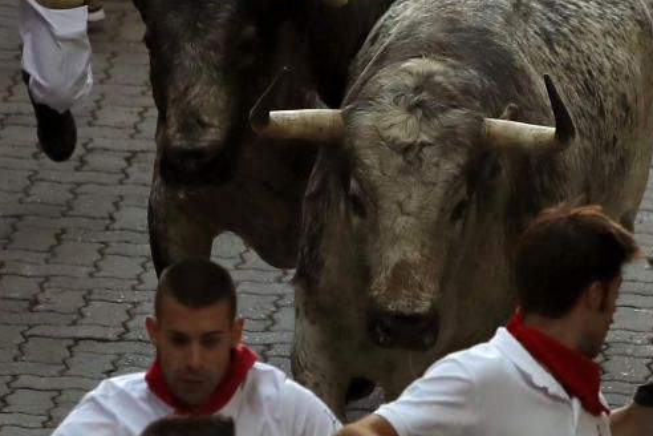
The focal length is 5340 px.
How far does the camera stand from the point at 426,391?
472 inches

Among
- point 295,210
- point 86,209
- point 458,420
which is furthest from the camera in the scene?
point 86,209

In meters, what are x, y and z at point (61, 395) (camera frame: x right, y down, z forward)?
(-0.97, 0.65, 19.54)

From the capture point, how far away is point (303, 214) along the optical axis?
1725cm

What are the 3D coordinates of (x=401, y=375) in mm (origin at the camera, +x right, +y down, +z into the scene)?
(236, 494, 16801)

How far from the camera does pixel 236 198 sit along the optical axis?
18.8 meters

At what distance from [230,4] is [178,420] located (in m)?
7.10

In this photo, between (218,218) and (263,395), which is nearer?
(263,395)

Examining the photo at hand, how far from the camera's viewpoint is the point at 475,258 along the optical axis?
1660 cm

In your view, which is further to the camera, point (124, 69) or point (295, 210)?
point (124, 69)

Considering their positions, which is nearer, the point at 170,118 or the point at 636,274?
the point at 170,118

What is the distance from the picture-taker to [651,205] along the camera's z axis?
22.8 metres

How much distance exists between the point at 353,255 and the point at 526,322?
14.2 feet

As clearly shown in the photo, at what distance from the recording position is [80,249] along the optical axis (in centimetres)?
2233

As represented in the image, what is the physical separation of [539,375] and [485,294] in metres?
4.78

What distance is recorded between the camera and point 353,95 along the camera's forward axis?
55.3 ft

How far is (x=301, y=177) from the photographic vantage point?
62.0ft

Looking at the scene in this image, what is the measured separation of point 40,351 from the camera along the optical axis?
2036 cm

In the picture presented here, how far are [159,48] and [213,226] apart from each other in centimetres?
127

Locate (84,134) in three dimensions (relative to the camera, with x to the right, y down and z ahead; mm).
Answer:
(-1118, -383, 24660)

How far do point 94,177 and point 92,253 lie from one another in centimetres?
154

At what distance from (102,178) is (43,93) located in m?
1.54

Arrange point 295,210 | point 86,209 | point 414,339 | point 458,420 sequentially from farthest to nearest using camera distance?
1. point 86,209
2. point 295,210
3. point 414,339
4. point 458,420
